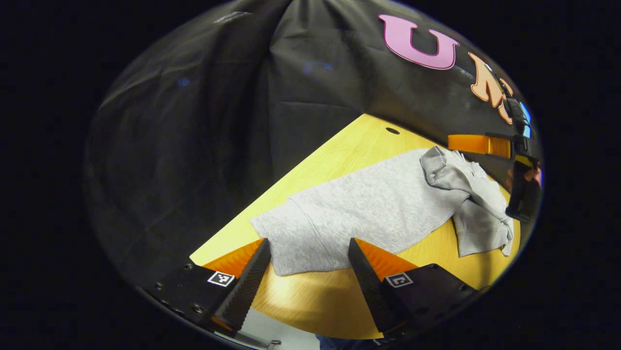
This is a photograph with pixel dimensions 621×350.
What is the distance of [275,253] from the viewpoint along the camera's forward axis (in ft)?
0.452

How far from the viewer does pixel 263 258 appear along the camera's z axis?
116 mm

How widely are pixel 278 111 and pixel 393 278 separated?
0.665 meters

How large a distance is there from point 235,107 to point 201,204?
0.386 meters

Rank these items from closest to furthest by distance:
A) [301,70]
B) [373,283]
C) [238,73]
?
[373,283] → [238,73] → [301,70]

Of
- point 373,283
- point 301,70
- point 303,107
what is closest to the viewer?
point 373,283

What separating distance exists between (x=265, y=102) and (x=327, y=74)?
0.273 metres

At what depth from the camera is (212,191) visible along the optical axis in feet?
1.537

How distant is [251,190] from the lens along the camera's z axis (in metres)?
0.690

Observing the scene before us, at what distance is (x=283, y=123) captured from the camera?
2.021ft

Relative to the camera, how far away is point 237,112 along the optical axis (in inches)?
16.97

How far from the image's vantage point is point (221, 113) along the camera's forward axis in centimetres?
37.7

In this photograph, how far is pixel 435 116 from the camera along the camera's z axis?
1.385ft

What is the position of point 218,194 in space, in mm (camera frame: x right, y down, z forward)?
(-338, 67, 499)

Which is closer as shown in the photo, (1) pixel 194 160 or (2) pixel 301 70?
(1) pixel 194 160

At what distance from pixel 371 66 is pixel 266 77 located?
40.7 cm

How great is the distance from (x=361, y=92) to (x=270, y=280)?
681 millimetres

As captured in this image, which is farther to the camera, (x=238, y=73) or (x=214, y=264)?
(x=238, y=73)

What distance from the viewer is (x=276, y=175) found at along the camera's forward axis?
0.848 metres

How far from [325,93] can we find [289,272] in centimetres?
63.1

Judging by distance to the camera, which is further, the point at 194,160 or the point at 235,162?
the point at 235,162

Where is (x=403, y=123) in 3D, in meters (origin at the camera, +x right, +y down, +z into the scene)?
(0.393, -0.261, 0.532)

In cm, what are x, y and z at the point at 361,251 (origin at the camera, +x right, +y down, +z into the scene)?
(4.4, 7.1, 11.5)
